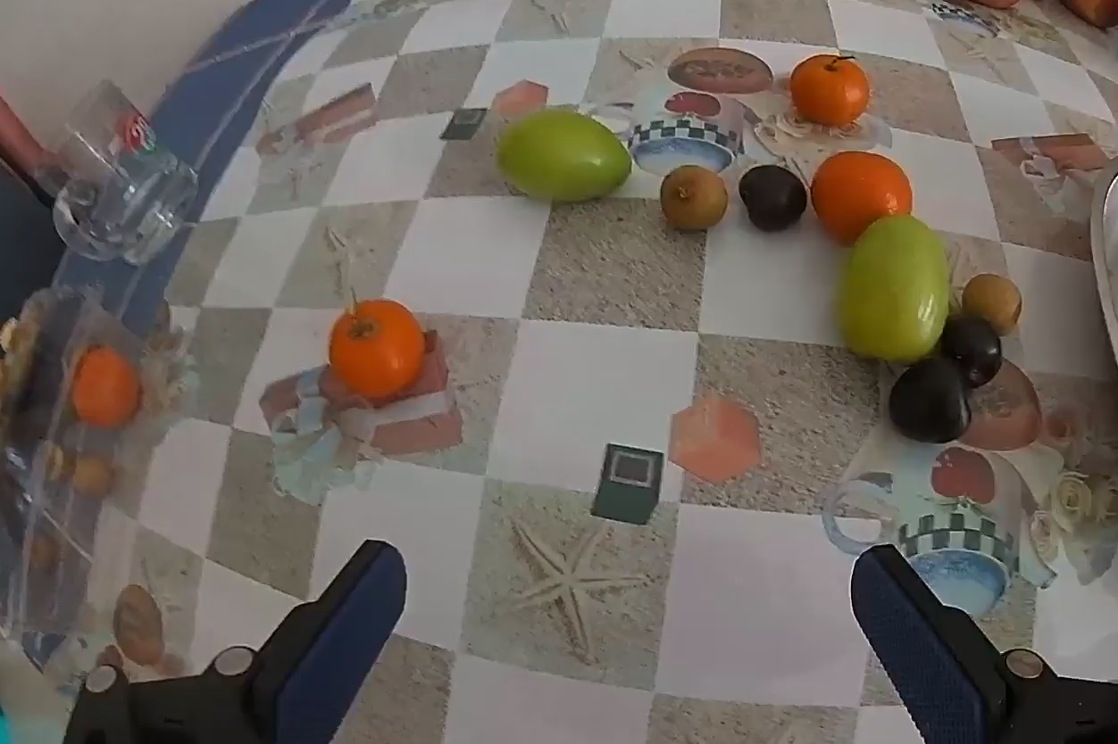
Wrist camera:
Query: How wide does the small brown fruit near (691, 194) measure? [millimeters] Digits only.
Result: 25
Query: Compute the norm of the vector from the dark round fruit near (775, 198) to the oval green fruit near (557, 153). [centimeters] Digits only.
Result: 8
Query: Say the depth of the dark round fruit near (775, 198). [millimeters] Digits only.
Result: 194
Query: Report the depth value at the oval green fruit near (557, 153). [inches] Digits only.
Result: 8
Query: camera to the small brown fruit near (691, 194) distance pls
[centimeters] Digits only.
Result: 19
